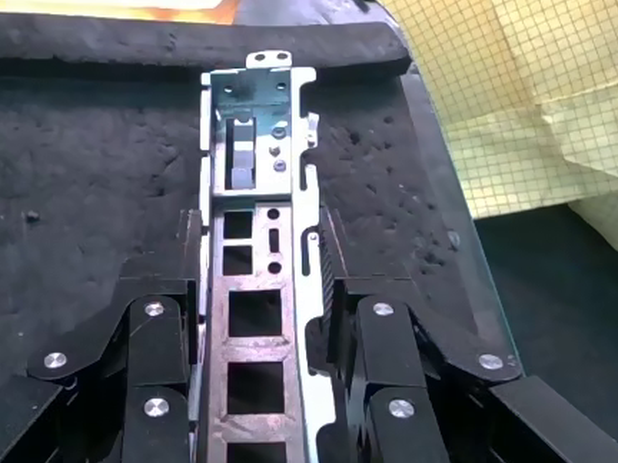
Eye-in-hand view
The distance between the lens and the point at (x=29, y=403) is 90 millimeters.
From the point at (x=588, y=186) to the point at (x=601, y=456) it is 255 millimeters.
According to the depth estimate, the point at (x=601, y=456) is 89 millimeters from the camera.
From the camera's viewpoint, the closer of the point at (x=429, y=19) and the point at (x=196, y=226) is the point at (x=196, y=226).
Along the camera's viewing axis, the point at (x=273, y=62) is 165 millimeters out.
